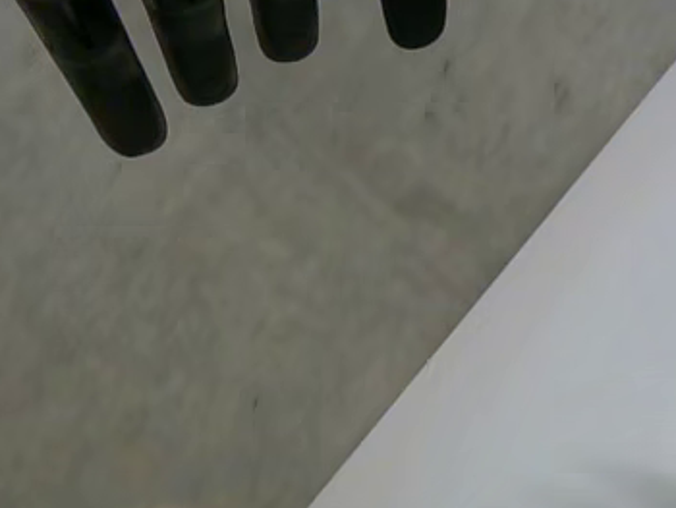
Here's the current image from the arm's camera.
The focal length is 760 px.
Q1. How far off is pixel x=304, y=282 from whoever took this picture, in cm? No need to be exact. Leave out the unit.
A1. 70

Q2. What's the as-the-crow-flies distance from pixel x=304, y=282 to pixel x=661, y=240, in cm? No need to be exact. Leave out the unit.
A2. 33

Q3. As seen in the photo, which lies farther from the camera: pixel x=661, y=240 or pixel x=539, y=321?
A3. pixel x=539, y=321

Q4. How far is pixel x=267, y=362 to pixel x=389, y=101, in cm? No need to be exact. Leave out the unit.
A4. 26

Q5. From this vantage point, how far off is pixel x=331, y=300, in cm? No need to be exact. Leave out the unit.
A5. 70

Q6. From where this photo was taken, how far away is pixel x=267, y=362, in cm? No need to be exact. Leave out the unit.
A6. 69

